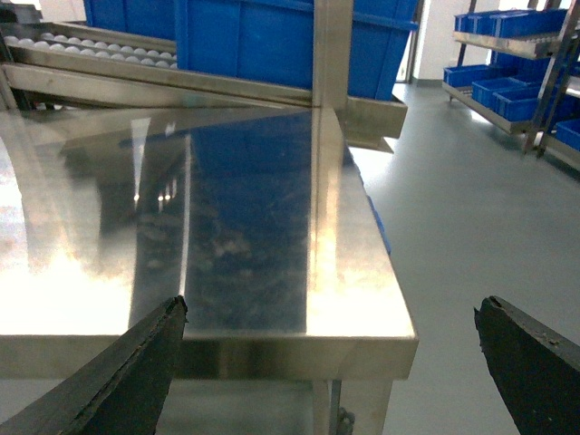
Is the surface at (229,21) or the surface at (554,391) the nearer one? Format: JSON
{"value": "surface at (554,391)"}
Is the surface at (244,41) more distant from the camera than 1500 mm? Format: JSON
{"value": false}
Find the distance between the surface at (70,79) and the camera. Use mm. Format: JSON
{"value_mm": 670}
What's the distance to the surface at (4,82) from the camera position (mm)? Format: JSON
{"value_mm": 665}
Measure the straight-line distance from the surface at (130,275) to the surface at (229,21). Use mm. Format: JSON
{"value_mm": 611}
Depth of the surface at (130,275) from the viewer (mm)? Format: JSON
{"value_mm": 252}
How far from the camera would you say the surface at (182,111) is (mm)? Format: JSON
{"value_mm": 661}
